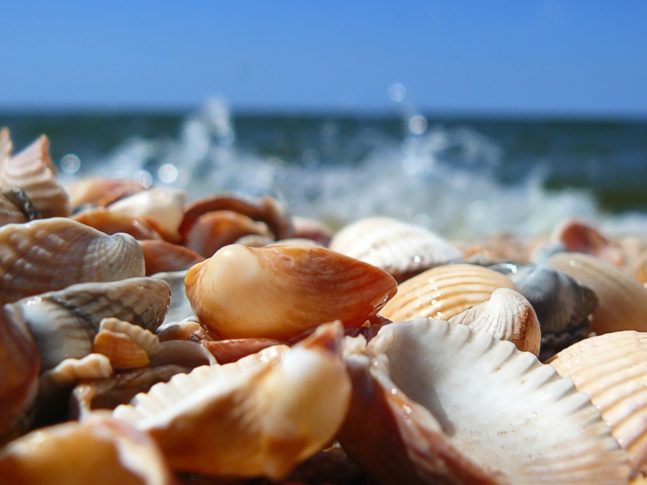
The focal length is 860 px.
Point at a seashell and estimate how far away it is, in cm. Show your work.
Pixel: (249, 410)
Endpoints: (115, 416), (348, 383)
Size in the image = sqrt((348 - 115)^2 + (416 - 383)^2) = 235 px
Physical size ≈ 2.3 cm
Depth = focal length * physical size / size in the image = 860 * 2.3 / 235 = 8.4 cm
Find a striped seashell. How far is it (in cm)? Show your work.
Pixel: (445, 292)
Endpoints: (380, 311), (506, 277)
Size in the image = sqrt((506 - 380)^2 + (311 - 277)^2) = 131 px
Physical size ≈ 2.0 cm
Depth = focal length * physical size / size in the image = 860 * 2.0 / 131 = 13.1 cm
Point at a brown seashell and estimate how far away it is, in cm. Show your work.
Pixel: (284, 291)
Endpoints: (187, 293), (395, 287)
Size in the image = sqrt((395 - 187)^2 + (293 - 287)^2) = 208 px
Physical size ≈ 2.6 cm
Depth = focal length * physical size / size in the image = 860 * 2.6 / 208 = 10.8 cm
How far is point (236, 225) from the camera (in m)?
0.168
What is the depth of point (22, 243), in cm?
10.6
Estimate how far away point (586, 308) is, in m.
0.139
